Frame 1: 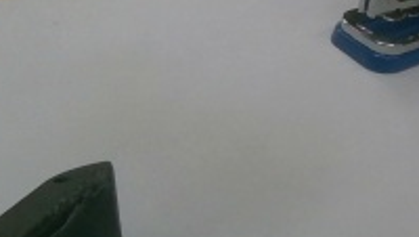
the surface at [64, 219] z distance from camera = 0.08 metres
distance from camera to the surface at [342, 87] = 0.26 metres
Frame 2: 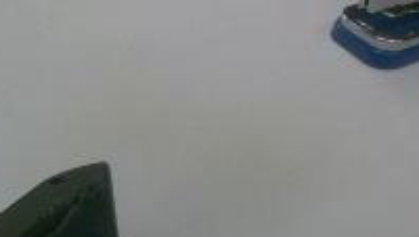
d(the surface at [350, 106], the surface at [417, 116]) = 0.04 metres
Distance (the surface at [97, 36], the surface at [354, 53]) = 0.16 metres
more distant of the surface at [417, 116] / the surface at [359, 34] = the surface at [359, 34]
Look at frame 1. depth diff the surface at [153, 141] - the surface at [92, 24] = -0.10 metres
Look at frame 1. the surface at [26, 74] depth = 0.29 metres
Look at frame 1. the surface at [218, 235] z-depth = 0.18 metres
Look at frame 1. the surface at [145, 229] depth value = 0.19 metres
